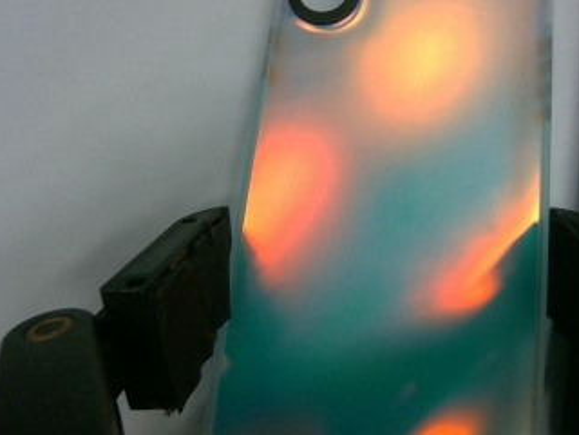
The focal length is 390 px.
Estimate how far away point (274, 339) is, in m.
0.088
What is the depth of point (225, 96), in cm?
10.8
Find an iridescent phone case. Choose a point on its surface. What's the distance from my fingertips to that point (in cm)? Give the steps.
Where the fingertips would meet: pixel (382, 244), depth ≈ 11.4 cm
Iridescent phone case: pixel (388, 276), depth ≈ 8.8 cm
Ahead = object depth - fingertip depth = 8.8 - 11.4 = -2.6 cm
Right of the fingertips ≈ -0.1 cm
Down from the fingertips ≈ 0.6 cm
Straight-line distance = √(ahead² + right² + down²) = √((-2.6)² + (-0.1)² + 0.6²) = 2.7 cm
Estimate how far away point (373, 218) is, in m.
0.090
